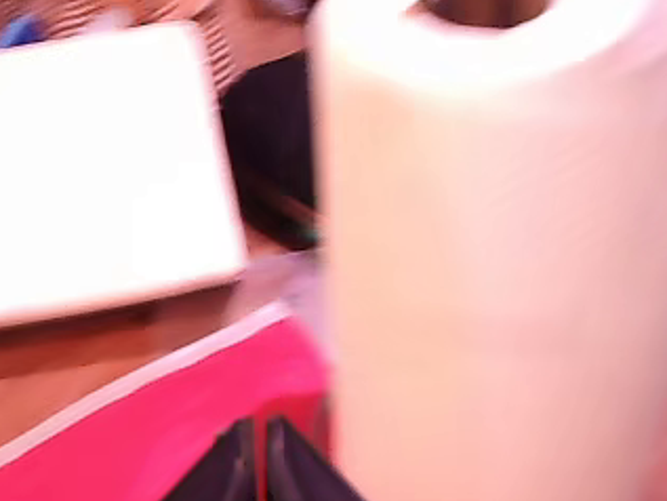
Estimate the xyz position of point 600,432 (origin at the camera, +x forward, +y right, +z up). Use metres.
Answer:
(0.332, 0.088, -0.061)

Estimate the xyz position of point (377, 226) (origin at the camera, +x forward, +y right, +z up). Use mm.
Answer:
(295, 13, 7)

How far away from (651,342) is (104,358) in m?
0.274

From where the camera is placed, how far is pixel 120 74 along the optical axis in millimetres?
498

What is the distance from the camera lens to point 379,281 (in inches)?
12.09

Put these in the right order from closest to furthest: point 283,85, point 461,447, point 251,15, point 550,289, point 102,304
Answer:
point 550,289, point 461,447, point 102,304, point 283,85, point 251,15

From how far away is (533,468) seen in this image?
0.335 metres

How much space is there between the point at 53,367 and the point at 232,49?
0.786ft

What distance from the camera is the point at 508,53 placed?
0.267m

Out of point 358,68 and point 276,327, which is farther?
point 276,327

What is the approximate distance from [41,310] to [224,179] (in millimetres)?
112

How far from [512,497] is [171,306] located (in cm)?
23.0

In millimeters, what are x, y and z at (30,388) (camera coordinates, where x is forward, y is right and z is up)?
(466, -152, -69)

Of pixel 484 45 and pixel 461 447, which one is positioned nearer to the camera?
pixel 484 45

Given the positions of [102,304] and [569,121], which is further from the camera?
[102,304]

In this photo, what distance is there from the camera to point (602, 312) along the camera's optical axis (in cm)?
29.7

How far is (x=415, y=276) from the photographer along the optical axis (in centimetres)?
29.6

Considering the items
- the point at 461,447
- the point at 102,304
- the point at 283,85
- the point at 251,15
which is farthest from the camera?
the point at 251,15

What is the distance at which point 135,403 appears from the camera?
1.475ft

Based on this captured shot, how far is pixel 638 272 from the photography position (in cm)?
29.1

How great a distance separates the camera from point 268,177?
1.804ft

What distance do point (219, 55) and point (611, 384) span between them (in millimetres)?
353

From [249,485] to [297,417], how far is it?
1.081ft
